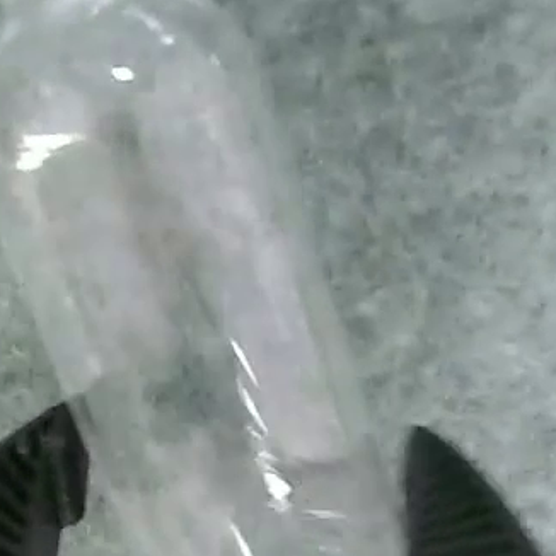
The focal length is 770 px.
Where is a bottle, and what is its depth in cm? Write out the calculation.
Location: (167, 292)
Opposite edges: (40, 326), (302, 239)
Apparent size = sqrt((302 - 40)^2 + (326 - 239)^2) = 276 px
Real size: about 4.9 cm
Distance from the camera = focal length * real size / apparent size = 770 * 4.9 / 276 = 13.7 cm
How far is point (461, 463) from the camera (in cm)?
11.3
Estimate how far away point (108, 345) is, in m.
0.130
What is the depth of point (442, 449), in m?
0.117
